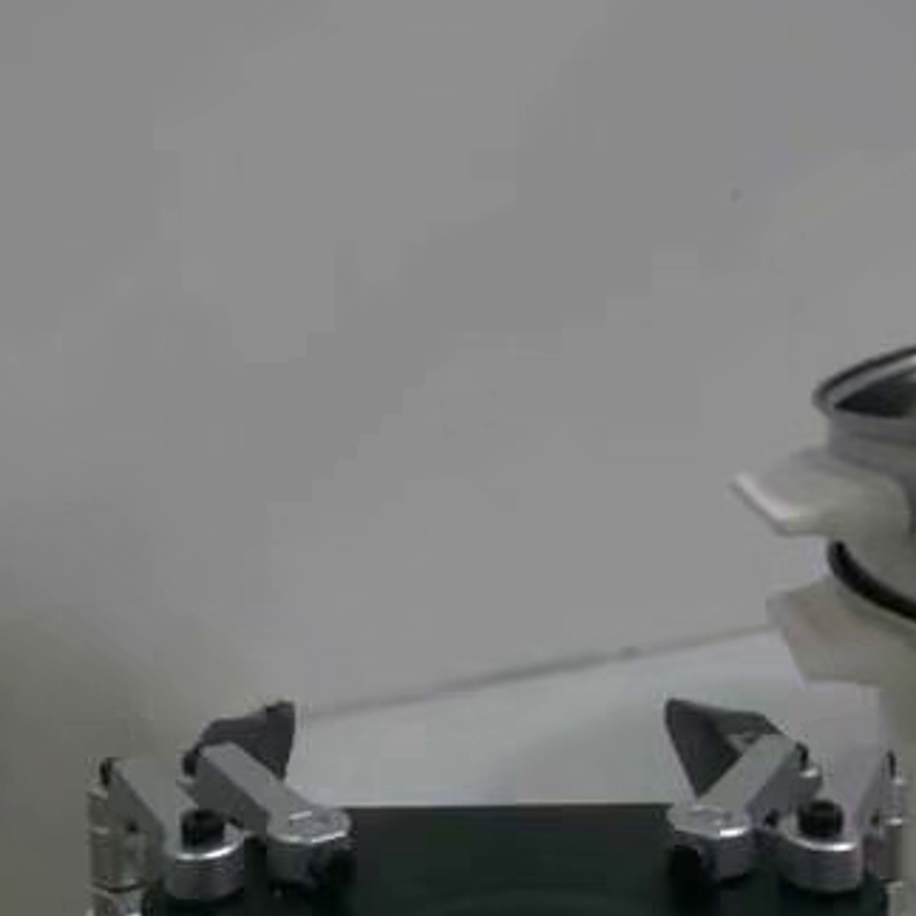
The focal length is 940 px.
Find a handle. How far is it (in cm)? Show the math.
Location: (826, 494)
Edge pixels: (741, 494), (903, 494)
Size in the image = 903 - 741 = 162 px
Real size ≈ 6.0 cm
Depth = focal length * real size / size in the image = 940 * 6.0 / 162 = 34.8 cm
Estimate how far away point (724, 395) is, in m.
0.679
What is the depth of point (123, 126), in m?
0.661
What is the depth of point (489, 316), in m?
0.675
